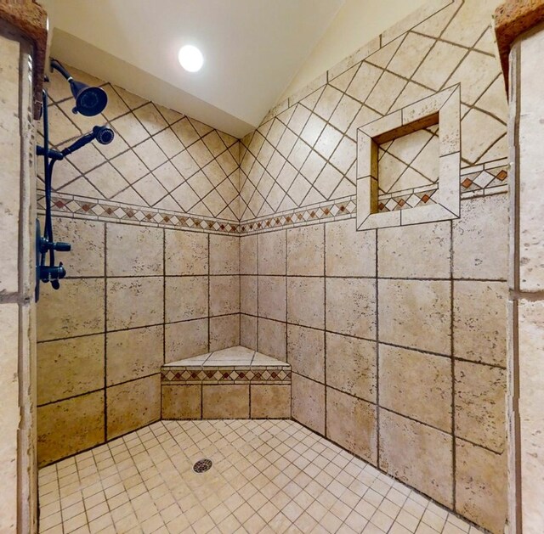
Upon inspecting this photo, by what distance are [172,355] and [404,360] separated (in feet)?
4.77

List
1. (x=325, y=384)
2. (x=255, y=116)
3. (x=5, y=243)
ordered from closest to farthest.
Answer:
(x=5, y=243) < (x=325, y=384) < (x=255, y=116)

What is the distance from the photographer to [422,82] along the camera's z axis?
48.5 inches

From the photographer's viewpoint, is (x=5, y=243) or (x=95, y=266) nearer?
(x=5, y=243)

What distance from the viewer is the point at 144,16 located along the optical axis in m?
1.36

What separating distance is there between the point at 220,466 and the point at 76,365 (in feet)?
3.16

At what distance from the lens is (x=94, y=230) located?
1522 mm

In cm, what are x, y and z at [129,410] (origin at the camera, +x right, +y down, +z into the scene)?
(-89, 90, 164)

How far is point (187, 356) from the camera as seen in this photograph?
6.23ft

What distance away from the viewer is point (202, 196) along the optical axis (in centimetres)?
201

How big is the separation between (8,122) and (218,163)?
1.80m

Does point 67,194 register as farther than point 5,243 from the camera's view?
Yes

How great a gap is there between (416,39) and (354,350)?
1.58 m

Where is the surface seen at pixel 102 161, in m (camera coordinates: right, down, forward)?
(-1.01, -0.63, 1.56)

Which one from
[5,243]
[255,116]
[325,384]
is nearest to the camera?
[5,243]

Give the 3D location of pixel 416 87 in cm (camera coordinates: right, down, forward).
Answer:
(69, -86, 125)

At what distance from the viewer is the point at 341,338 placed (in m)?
1.51

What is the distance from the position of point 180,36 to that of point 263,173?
3.01 feet

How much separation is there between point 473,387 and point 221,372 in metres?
1.40

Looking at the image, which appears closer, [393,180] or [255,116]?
[393,180]

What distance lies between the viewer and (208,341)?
6.61 feet

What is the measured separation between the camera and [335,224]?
156 cm

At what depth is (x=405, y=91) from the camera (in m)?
1.28
